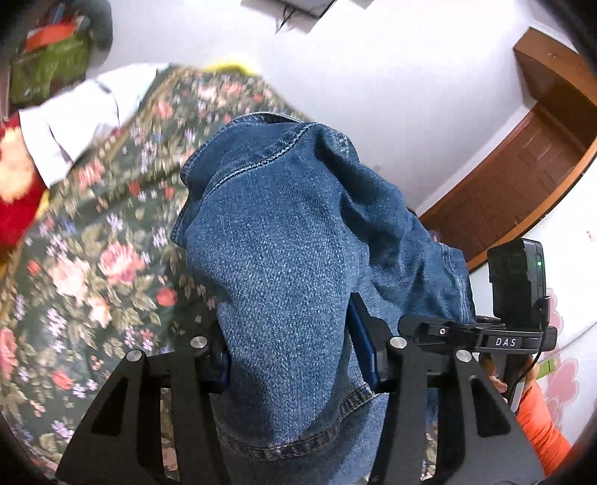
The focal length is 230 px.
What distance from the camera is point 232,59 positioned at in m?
0.95

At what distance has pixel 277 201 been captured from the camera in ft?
0.36

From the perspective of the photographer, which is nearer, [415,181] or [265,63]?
[265,63]

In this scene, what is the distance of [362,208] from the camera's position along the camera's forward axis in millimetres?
142

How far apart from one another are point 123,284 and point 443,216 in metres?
2.43

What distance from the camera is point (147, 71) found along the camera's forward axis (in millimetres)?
382

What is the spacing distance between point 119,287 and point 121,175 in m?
0.17

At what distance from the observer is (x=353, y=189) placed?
13.8cm

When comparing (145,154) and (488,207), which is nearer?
(145,154)

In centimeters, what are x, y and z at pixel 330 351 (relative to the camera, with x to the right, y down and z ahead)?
(1.4, 4.9, 9.1)

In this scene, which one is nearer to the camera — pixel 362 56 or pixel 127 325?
pixel 127 325

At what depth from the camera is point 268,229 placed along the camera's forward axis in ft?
0.33

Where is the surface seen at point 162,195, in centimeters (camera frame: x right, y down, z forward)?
(-21.3, -7.0, 30.8)

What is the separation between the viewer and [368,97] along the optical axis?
49.46 inches

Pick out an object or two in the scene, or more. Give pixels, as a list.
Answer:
- floral bedspread (93, 261)
- wooden door (522, 180)
- orange sleeve (540, 428)
- white garment (82, 112)

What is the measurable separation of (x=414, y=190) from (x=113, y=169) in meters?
2.35

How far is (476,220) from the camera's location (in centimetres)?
159.2

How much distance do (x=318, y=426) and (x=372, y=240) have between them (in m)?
0.12
